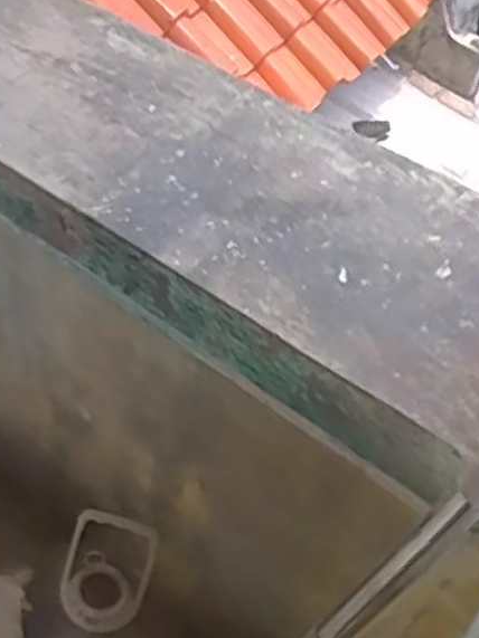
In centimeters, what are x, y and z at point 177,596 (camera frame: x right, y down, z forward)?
(-7.8, 34.5, 105.1)

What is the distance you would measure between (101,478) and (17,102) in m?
0.544

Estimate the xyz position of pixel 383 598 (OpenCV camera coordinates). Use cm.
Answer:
(8.9, 17.5, 54.2)

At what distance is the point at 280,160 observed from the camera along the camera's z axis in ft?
2.240

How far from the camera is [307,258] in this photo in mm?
627

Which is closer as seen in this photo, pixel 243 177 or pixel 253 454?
pixel 243 177

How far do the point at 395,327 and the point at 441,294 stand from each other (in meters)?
0.051

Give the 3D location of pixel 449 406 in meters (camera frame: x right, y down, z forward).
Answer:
(0.135, 0.056, 0.556)

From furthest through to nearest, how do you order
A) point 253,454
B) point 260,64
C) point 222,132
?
point 260,64
point 253,454
point 222,132

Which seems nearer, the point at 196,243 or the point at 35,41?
the point at 196,243

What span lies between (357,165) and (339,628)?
0.352 meters

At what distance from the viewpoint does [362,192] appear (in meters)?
0.673

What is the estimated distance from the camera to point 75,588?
95.2cm

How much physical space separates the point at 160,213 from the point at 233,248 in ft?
0.206

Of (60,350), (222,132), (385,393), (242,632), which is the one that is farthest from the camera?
(242,632)

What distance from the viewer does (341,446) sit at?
61.7 cm

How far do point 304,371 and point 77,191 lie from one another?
226 mm

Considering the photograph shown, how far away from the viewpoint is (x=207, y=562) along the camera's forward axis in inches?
38.86

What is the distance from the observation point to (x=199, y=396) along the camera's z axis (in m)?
0.771

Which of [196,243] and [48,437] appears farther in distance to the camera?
[48,437]

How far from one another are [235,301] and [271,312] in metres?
0.026

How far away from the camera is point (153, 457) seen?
0.916 metres

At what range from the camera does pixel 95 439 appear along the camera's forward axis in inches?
39.36
